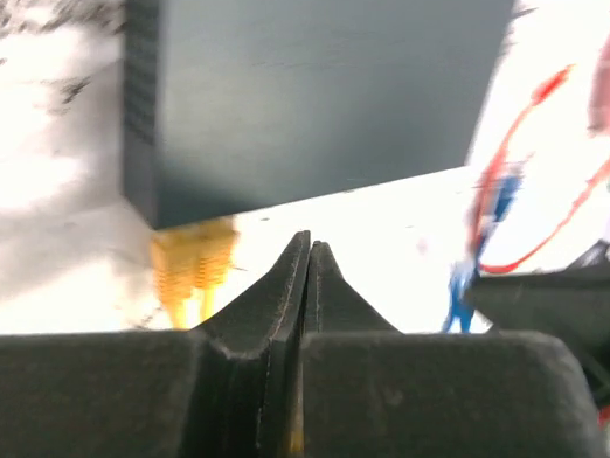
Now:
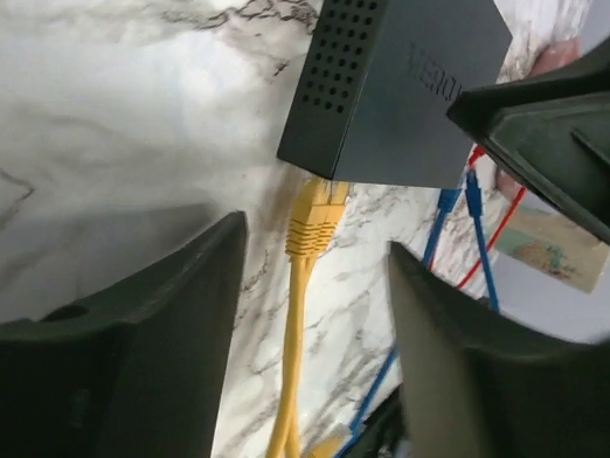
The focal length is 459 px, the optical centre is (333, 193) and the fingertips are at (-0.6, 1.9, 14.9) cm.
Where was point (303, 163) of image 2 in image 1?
[141, 206]
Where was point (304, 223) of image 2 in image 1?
[160, 269]
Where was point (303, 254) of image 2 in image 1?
[171, 300]
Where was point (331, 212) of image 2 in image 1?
[206, 247]
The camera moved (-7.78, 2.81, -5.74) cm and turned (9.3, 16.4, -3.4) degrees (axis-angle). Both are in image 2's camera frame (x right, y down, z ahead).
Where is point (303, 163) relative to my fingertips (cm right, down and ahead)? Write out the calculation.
Match in image 1: (141, 206)
Lens distortion: small
Corrected for the turn = (141, 206) rotated by (-9.3, -16.4, 3.4) degrees = (-49, 273)
Shift in x = -49 − 303 = -352 px
Pixels from centre = -49 − 333 = -382 px
Depth = (focal length × move right − pixels from centre × move ahead) / shift = (459 × (-7.78) − (-382) × (-5.74)) / (-352) = (-3571.02 − 2192.68) / (-352) = -5763.7 / (-352) = 16.4 cm
Right of the camera = (x − centre x) × depth / focal length = (303 − 333) × 16.4 / 459 = -1.1 cm
Down from the camera = (y − centre y) × depth / focal length = (163 − 193) × 16.4 / 459 = -1.1 cm
Offset = (right, down, depth) − fingertips = (-1.1, -1.1, 16.4) − (-0.6, 1.9, 14.9) = (-0.5, -3.0, 1.5) cm
Between the fingers? no
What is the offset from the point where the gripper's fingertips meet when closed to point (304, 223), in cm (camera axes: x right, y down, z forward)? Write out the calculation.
Match in image 1: (160, 269)
Lens distortion: small
Corrected for the turn = (160, 269) rotated by (-9.3, -16.4, 3.4) degrees = (-35, 353)
Shift in x = -35 − 304 = -339 px
Pixels from centre = -35 − 333 = -368 px
Depth = (focal length × move right − pixels from centre × move ahead) / shift = (459 × (-7.78) − (-368) × (-5.74)) / (-339) = (-3571.02 − 2112.32) / (-339) = -5683.34 / (-339) = 16.8 cm
Right of the camera = (x − centre x) × depth / focal length = (304 − 333) × 16.8 / 459 = -1.1 cm
Down from the camera = (y − centre y) × depth / focal length = (223 − 193) × 16.8 / 459 = 1.1 cm
Offset = (right, down, depth) − fingertips = (-1.1, 1.1, 16.8) − (-0.6, 1.9, 14.9) = (-0.5, -0.8, 1.9) cm
Between the fingers? no
